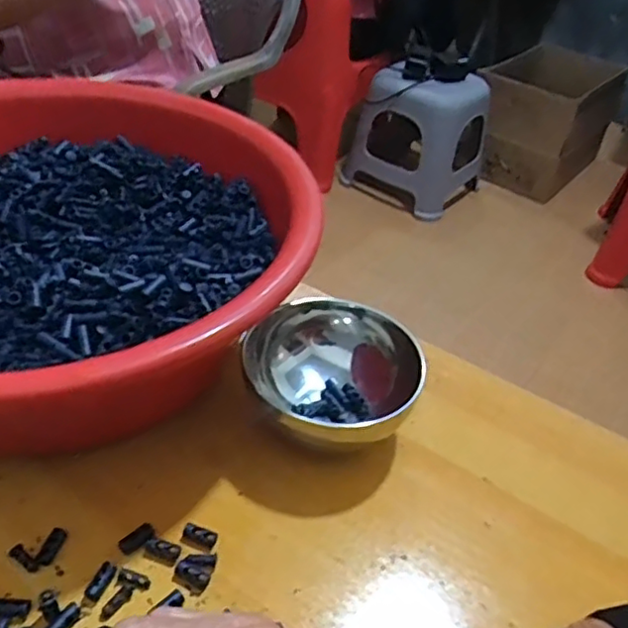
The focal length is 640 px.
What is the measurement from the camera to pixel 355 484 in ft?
1.286

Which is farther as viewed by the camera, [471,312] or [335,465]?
[471,312]

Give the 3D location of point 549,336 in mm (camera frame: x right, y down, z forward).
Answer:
(565, 53, 1537)

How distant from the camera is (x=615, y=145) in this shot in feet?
6.558

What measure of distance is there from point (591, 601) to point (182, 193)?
0.370 meters

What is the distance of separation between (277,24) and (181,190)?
0.636 m

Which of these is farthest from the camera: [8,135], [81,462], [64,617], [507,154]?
[507,154]

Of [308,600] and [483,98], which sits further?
[483,98]

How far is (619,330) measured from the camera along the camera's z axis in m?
1.438

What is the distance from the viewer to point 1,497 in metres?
0.358

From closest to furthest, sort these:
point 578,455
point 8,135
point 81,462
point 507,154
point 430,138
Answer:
point 81,462 → point 578,455 → point 8,135 → point 430,138 → point 507,154

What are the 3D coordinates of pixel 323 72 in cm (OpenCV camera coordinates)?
(2.3, -58.1, 154.1)

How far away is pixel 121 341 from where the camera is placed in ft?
1.127

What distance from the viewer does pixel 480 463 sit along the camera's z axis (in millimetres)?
407

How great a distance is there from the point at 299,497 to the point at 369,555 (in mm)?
56

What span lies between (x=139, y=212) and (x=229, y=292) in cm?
13.0

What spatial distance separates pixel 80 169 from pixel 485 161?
1.494 meters

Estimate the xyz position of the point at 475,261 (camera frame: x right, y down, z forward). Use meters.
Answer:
(0.406, -0.133, 1.605)

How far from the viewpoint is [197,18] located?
93.7cm

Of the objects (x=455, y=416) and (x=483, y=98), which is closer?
(x=455, y=416)

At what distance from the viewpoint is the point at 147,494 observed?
0.369 meters

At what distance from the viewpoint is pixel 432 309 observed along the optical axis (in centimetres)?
165.2

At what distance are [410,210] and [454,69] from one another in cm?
36.0
